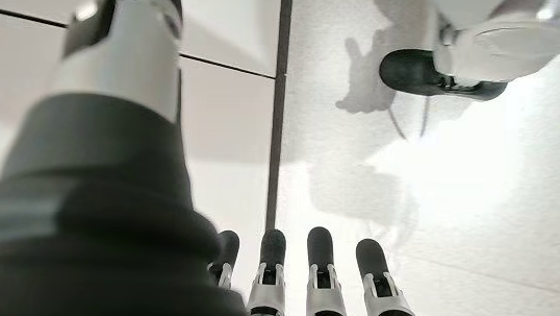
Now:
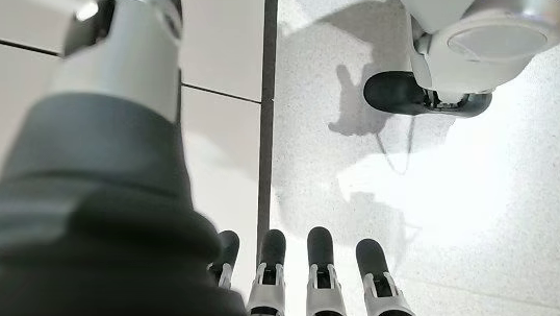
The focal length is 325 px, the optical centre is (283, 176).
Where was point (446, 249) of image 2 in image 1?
[448, 230]
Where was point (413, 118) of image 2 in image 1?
[428, 99]
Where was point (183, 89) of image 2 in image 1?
[200, 62]
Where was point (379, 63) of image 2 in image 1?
[397, 39]
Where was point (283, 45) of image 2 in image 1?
[298, 18]
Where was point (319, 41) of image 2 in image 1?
[335, 14]
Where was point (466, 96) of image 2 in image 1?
[484, 82]
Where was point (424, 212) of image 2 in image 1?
[430, 193]
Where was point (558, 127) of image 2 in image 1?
out of view
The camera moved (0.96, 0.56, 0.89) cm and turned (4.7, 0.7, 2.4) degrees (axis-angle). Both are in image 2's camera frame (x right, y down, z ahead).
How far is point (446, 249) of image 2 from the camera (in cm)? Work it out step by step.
In image 1: (448, 230)
Lens distortion: small
Corrected for the turn = (448, 230) rotated by (-4.7, -0.7, -2.4) degrees = (448, 250)
Parallax in x = 448 − 446 = 2 px, too small to triangulate
Depth by eye ≈ 56.3 cm
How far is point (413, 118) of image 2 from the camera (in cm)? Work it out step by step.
In image 1: (428, 99)
Lens distortion: small
Corrected for the turn = (428, 99) rotated by (-4.7, -0.7, -2.4) degrees = (418, 121)
Parallax in x = 418 − 413 = 5 px, too small to triangulate
Depth by eye ≈ 55.0 cm
